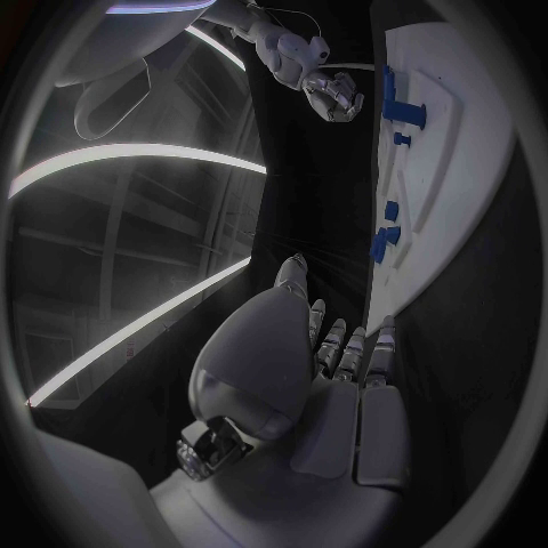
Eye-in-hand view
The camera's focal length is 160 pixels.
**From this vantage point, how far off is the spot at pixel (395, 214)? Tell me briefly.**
14.9 cm.

